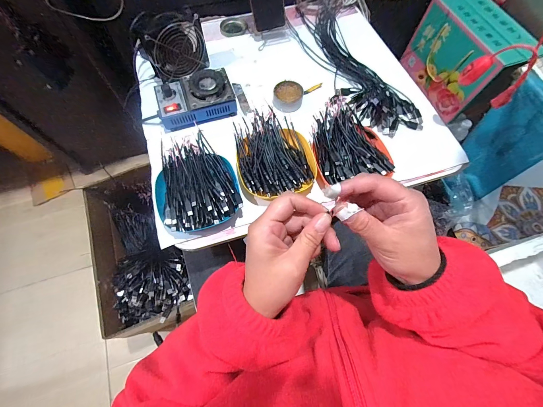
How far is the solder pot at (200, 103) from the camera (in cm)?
52.0
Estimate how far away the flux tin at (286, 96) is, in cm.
55.4
